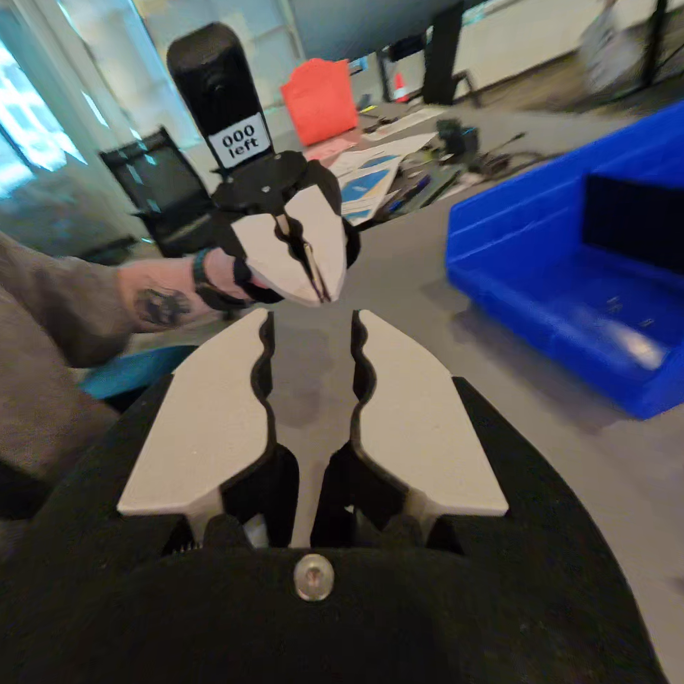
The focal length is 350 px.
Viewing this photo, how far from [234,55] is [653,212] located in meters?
0.346

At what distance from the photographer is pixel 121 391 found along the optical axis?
44.1 centimetres

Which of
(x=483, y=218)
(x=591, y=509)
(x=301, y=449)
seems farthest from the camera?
(x=483, y=218)

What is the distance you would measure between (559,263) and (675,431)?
207 millimetres

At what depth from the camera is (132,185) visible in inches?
75.70

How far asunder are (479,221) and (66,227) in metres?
5.046

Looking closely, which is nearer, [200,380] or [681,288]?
[200,380]

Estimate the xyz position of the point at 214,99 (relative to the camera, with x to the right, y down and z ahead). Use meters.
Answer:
(-0.080, -0.149, 0.206)

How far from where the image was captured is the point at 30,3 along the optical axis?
10.470ft

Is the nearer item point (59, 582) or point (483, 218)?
point (59, 582)

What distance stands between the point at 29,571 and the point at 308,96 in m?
1.899

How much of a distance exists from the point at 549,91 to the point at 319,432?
4718mm

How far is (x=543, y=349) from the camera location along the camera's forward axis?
27.7 cm

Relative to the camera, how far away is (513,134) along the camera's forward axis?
0.831m

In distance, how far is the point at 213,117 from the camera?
215mm

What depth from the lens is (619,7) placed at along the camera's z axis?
4.288 metres

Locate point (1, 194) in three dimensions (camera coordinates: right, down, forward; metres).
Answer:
(-3.831, -1.658, 3.570)

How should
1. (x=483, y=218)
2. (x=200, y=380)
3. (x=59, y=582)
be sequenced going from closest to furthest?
(x=59, y=582), (x=200, y=380), (x=483, y=218)

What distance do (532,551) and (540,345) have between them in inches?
9.99

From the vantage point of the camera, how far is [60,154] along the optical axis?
373.3 cm

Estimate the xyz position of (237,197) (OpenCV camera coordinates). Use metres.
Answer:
(-0.074, -0.100, 0.235)

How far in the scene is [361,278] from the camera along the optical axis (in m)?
0.489

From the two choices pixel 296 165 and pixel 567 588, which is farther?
pixel 296 165
